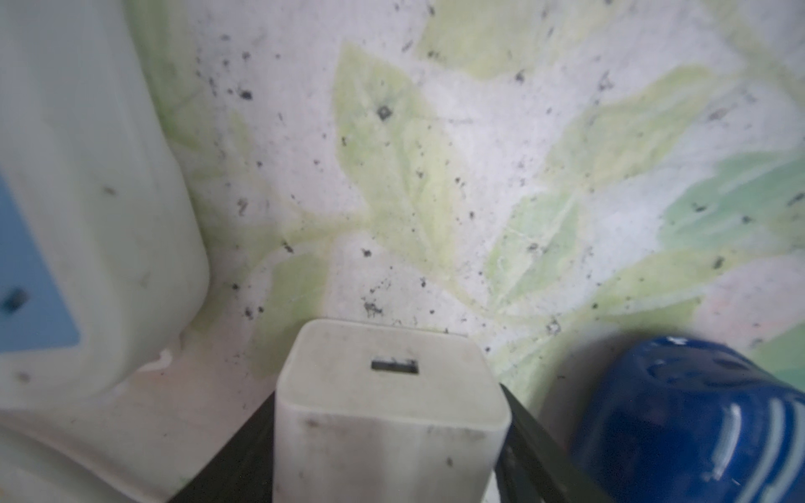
**Quick sanity check: is the white charger cube at (392, 421) closer than 19 mm to the end effector tips? Yes or no?**
no

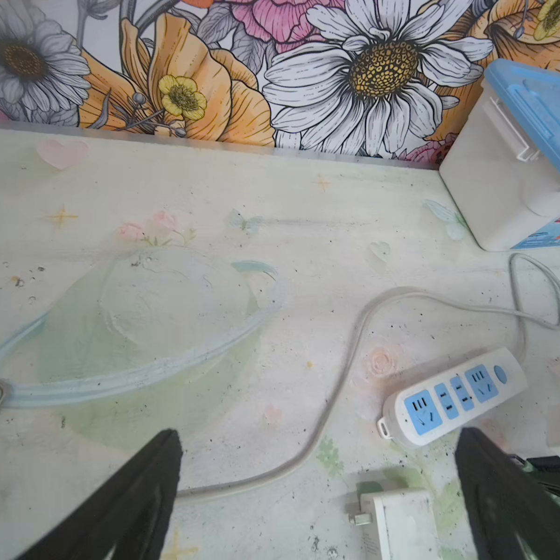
**Quick sanity check: is the power strip at (436, 405) closer than 670 mm to the end effector tips? Yes or no?**
yes

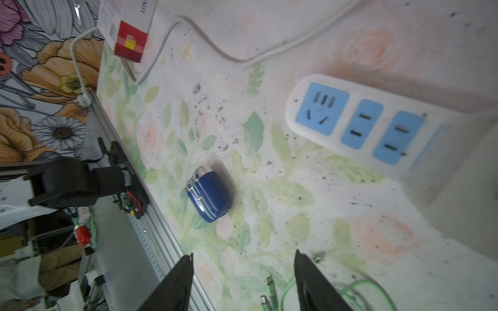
**Quick sanity check: is the power strip at (381, 127) closer than 200 mm to the end effector tips? Yes or no?**
yes

